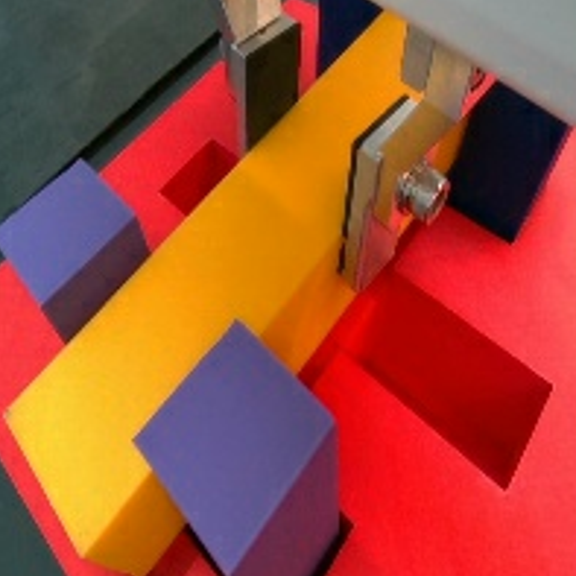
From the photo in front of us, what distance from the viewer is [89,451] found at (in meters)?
0.103

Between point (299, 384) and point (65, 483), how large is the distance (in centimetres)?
5.5

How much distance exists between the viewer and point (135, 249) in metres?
0.130

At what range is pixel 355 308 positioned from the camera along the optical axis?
182 mm

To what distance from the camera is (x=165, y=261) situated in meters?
0.125

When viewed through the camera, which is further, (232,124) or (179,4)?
(179,4)

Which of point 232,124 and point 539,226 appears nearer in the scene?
point 539,226

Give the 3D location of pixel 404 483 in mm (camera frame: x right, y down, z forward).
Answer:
(36, 45, 138)

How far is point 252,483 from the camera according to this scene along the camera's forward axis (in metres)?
0.087

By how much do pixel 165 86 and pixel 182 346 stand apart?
0.271m

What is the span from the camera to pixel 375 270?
133 millimetres

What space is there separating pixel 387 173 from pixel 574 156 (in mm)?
131

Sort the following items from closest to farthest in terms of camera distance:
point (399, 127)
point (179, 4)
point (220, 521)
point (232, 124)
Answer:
point (220, 521) → point (399, 127) → point (232, 124) → point (179, 4)

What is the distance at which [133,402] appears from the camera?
0.352ft

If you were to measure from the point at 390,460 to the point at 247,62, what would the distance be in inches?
3.85

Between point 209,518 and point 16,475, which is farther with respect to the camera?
point 16,475

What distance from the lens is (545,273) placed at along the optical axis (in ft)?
0.554

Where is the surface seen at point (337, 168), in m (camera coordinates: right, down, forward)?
(0.015, -0.027, 0.137)

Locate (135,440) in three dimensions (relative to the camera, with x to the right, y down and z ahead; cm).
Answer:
(-3.2, 2.4, 9.6)

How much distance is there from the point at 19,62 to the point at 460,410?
11.82 inches

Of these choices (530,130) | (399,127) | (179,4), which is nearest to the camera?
(399,127)

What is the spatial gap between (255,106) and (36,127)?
0.734 feet

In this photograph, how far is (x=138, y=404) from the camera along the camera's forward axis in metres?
0.107
